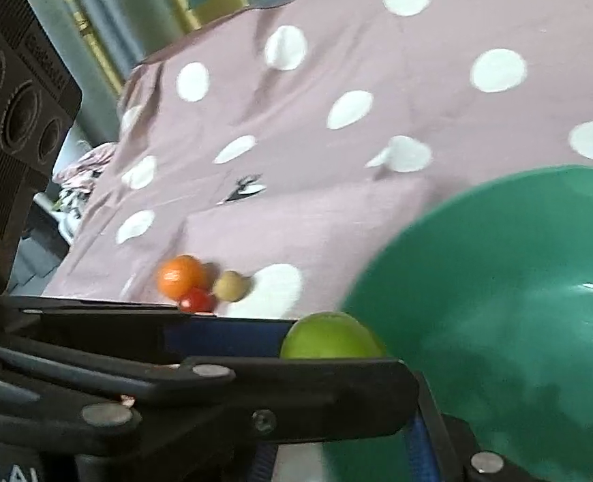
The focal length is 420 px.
Q: I'm trying to figure out if the point at (531, 279) or the beige fruit near (232, 286) is closer to the camera. Which?
a: the point at (531, 279)
b: the beige fruit near (232, 286)
A: a
Q: Between the point at (194, 444) and the point at (409, 407), how much farther out is the latter?
a: 5.8 centimeters
b: 2.8 centimeters
A: b
Q: What depth would a depth sensor at the camera report for the point at (591, 71)?
a: 7.7 centimeters
b: 12.7 centimeters
c: 21.1 centimeters
d: 35.1 centimeters
A: d
Q: Who is nearer to the camera, the point at (268, 71) or the point at (398, 316)?
a: the point at (268, 71)
b: the point at (398, 316)
A: b
Q: What's the depth of the point at (512, 353) in this frame?
a: 4.8 centimeters
b: 19.9 centimeters
c: 9.8 centimeters
A: b
Q: how far is it the point at (512, 353) to the beige fruit near (232, 286)
a: 12.7 centimeters
b: 42.1 centimeters
c: 23.1 centimeters
A: c
Q: The point at (409, 407) to the point at (268, 71), how far?
a: 119.7 centimeters
b: 62.3 centimeters
c: 229.9 centimeters
A: b
